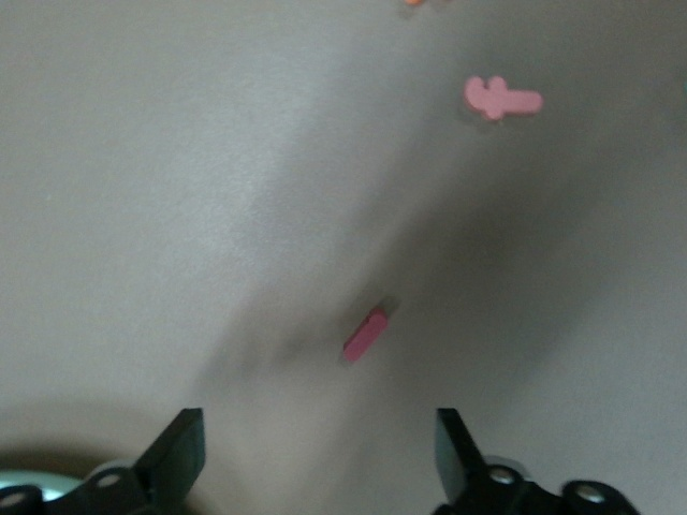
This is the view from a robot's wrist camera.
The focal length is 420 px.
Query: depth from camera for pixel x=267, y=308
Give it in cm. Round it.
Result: 20 cm
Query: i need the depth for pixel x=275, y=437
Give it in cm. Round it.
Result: 22 cm
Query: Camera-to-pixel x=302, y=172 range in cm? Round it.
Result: 19 cm
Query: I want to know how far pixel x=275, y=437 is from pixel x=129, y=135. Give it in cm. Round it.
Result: 16 cm
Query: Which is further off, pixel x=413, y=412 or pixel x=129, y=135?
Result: Pixel x=413, y=412
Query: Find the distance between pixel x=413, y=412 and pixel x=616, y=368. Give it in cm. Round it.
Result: 11 cm
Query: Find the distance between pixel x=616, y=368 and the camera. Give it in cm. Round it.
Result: 21 cm
